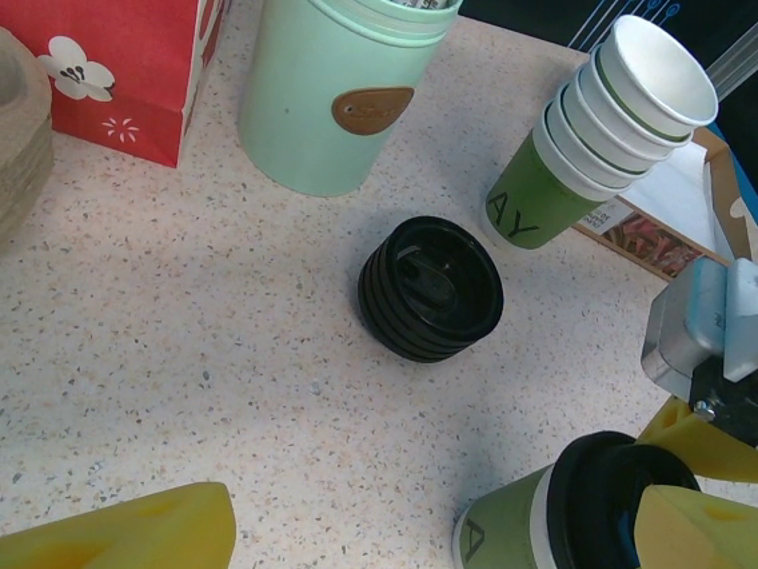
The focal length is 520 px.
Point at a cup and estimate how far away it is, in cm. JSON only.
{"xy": [541, 194], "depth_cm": 38.5}
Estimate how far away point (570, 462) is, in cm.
23.4
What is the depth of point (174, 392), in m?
0.283
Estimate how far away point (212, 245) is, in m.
0.331
